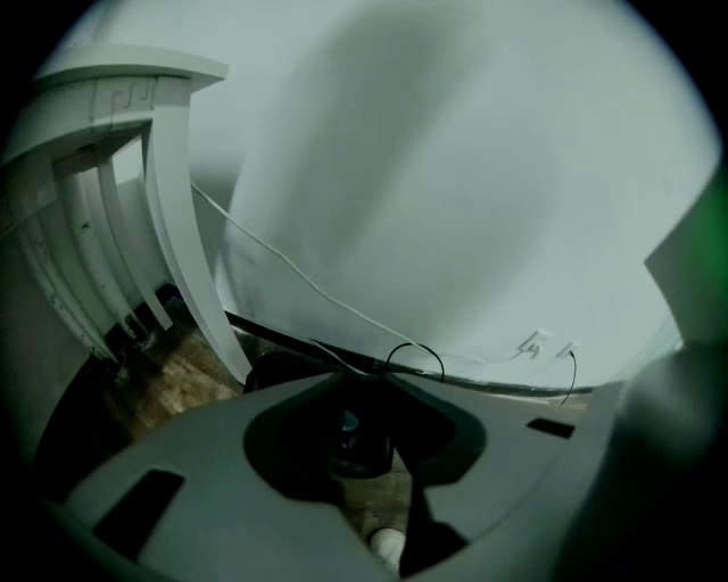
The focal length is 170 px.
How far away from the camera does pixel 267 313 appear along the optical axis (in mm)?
515

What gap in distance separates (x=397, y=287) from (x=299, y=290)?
0.250 meters

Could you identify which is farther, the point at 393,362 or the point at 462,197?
the point at 393,362

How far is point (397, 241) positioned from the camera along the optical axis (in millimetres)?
316

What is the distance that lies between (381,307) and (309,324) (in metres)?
0.237

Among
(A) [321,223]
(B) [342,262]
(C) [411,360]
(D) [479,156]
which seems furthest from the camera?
(C) [411,360]

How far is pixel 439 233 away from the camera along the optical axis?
0.292 meters

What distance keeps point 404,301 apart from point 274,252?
329 mm

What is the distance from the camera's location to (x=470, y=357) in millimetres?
506

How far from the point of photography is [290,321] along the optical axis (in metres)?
0.518

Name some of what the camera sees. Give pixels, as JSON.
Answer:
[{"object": "white shoe", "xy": [388, 547]}, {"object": "thin cable", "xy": [308, 281]}, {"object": "white table", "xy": [171, 171]}]

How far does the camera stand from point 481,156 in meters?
0.198

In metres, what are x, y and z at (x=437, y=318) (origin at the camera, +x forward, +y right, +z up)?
(0.423, 0.184, -0.073)

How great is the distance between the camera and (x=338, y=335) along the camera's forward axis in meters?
0.522

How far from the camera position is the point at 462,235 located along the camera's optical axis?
0.286m

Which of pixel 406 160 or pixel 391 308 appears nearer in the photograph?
pixel 406 160

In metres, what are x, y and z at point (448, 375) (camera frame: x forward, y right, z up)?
(0.583, 0.317, -0.328)

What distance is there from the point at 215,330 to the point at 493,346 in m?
0.746
